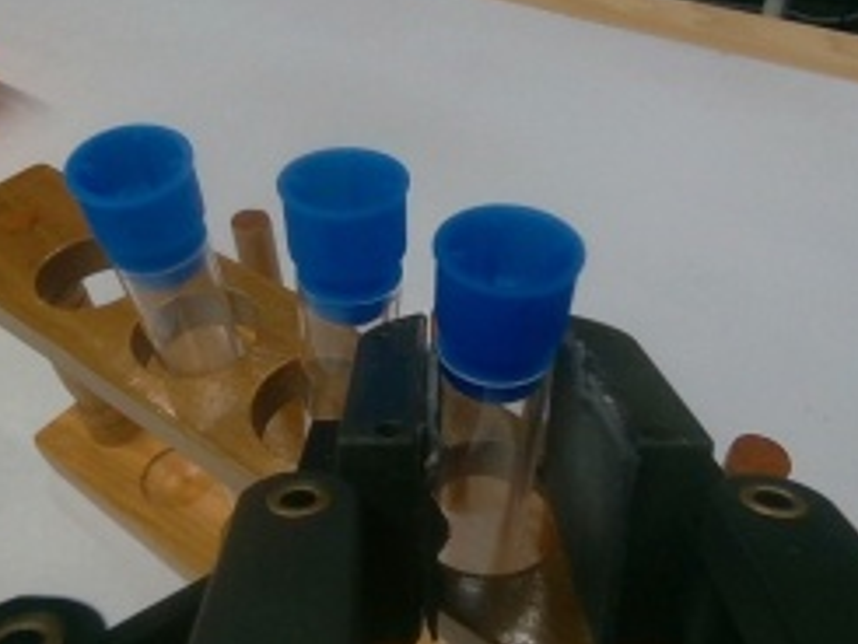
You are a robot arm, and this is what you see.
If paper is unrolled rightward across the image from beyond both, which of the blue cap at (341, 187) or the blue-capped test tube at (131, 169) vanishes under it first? the blue-capped test tube
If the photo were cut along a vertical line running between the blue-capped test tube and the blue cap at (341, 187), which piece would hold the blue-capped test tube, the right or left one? left
